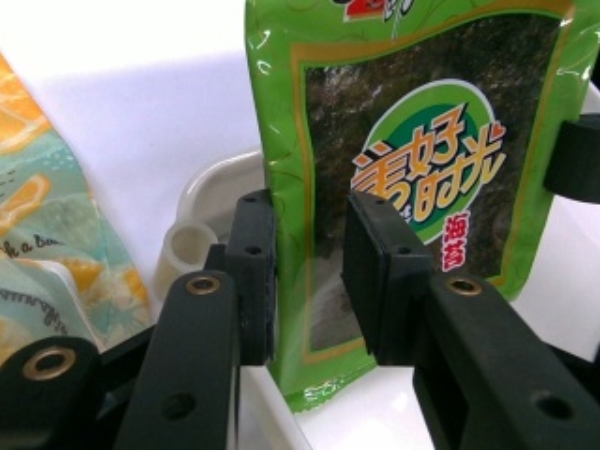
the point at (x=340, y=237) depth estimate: 10.5 cm
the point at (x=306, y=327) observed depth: 11.1 cm
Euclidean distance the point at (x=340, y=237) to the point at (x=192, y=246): 4.6 cm
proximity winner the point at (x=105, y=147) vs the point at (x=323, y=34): the point at (x=323, y=34)
